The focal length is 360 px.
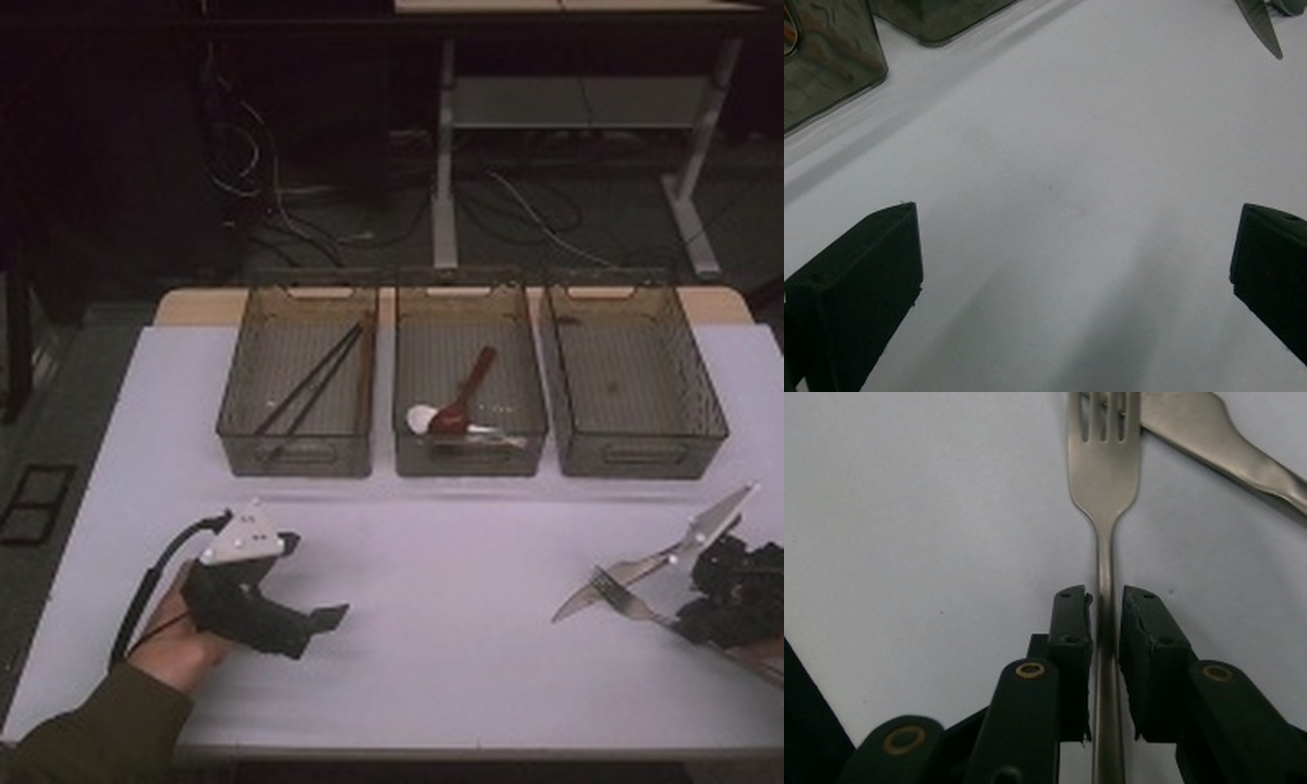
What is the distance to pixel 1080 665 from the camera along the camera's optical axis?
0.232 ft

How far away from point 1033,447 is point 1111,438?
26 mm

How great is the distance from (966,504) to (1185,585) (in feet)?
0.251

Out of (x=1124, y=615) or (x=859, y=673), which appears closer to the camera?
(x=1124, y=615)

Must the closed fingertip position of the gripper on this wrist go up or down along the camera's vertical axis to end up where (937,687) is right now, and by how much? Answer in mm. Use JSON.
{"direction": "down", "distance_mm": 27}

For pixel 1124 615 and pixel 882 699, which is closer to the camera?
pixel 1124 615

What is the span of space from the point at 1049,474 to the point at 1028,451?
1.0 cm

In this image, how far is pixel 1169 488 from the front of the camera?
11.2 cm

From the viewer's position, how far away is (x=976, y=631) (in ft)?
0.392

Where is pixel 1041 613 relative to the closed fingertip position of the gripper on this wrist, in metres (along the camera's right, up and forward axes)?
(-0.017, -0.002, 0.006)

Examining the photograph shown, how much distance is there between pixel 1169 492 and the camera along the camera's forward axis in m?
0.112

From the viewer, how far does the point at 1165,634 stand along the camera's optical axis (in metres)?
0.071

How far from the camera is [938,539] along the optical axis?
12.0cm

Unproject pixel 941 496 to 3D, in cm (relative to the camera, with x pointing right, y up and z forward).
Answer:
(-3.4, 3.1, 12.0)

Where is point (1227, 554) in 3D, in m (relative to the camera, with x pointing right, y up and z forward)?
(0.059, 0.011, 0.111)

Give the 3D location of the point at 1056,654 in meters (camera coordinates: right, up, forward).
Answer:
(0.002, -0.013, 0.071)

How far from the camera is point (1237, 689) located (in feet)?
0.196

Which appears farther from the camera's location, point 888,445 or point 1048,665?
point 888,445

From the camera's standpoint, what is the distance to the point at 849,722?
125 mm

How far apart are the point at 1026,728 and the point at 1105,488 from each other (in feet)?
0.273

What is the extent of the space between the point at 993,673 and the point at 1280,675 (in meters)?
0.094

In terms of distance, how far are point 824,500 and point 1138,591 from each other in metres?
0.108

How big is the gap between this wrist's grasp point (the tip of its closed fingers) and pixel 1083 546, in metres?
0.021

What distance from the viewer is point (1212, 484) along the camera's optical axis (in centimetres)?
11.0

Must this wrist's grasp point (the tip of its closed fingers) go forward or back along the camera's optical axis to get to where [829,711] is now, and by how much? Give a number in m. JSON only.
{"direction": "forward", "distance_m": 0.019}
